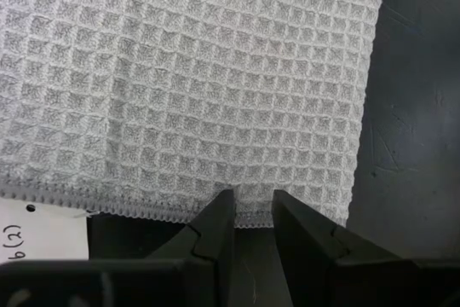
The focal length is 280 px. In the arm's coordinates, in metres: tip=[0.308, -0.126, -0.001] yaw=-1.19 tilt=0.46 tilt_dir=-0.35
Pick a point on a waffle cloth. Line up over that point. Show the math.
Waffle cloth: pixel (138, 105)
Going straight down, the gripper lands at: (252, 203)
Gap right in the image ~ -0.043 m
Gap up in the image ~ 0.037 m
Image right, in the arm's axes = (cos(yaw), sin(yaw)) = (cos(-1.19), sin(-1.19)) = (0.372, -0.928)
Image up, in the arm's axes = (-sin(yaw), cos(yaw)) = (0.928, 0.372)
Move = gap right * image right + gap up * image up = -0.043 * (0.372, -0.928) + 0.037 * (0.928, 0.372) = (0.018, 0.054) m
Goal = tip + move = (0.308, -0.126) + (0.018, 0.054) = (0.326, -0.072) m
Length of the move = sqrt(0.018**2 + 0.054**2) = 0.057 m
Lined up before moving (within 0.02 m)? 0.057 >= 0.02, so no
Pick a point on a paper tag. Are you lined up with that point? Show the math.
Paper tag: pixel (14, 229)
Going straight down, the gripper lands at: (252, 203)
Gap right in the image ~ -0.083 m
Gap up in the image ~ -0.005 m
Image right, in the arm's axes = (cos(yaw), sin(yaw)) = (cos(-1.19), sin(-1.19)) = (0.372, -0.928)
Image up, in the arm's axes = (-sin(yaw), cos(yaw)) = (0.928, 0.372)
Move = gap right * image right + gap up * image up = -0.083 * (0.372, -0.928) + (-0.005) * (0.928, 0.372) = (-0.036, 0.075) m
Goal = tip + move = (0.308, -0.126) + (-0.036, 0.075) = (0.272, -0.051) m
Length of the move = sqrt((-0.036)**2 + 0.075**2) = 0.083 m
Lined up (within 0.02 m)? 0.083 >= 0.02, so no
